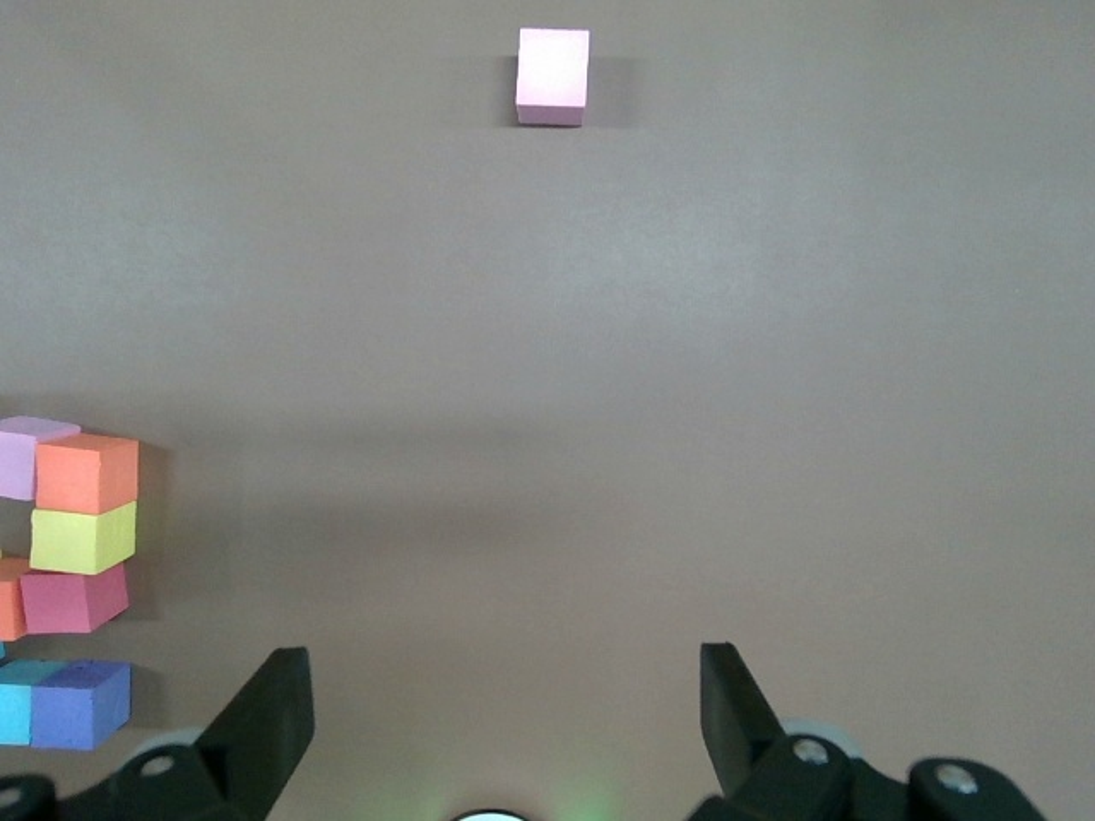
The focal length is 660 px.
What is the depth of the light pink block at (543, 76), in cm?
55.2
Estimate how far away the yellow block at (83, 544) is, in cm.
63.8
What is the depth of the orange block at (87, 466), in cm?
64.3
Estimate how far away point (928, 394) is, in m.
0.645
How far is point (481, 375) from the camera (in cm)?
65.2
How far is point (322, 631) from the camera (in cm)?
69.4
